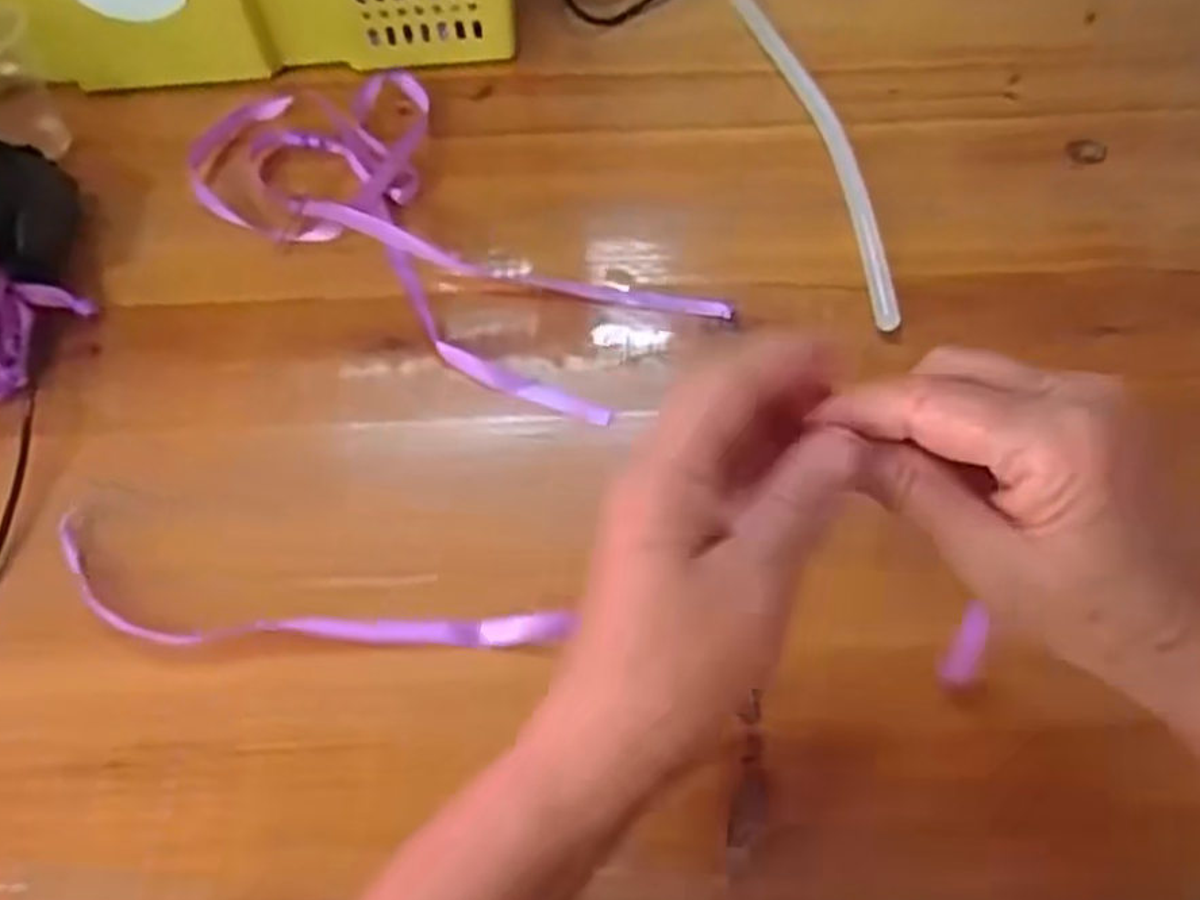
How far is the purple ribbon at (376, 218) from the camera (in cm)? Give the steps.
Endpoints: (193, 141), (614, 415)
Actual size ≈ 26.9 cm
Size in pixels = √((614 − 193)² + (415 − 141)²) = 502 px
Focal length ≈ 940 px
Depth = focal length × actual size / size in pixels = 940 × 26.9 / 502 = 50.4 cm
